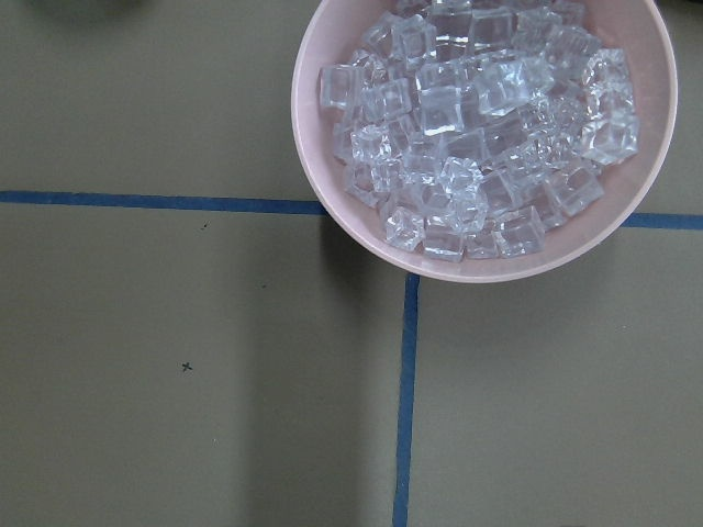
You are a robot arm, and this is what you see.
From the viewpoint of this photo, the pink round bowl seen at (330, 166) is 12.4 inches away.
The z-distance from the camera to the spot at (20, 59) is 16.2 inches.
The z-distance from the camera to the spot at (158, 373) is 15.3 inches.
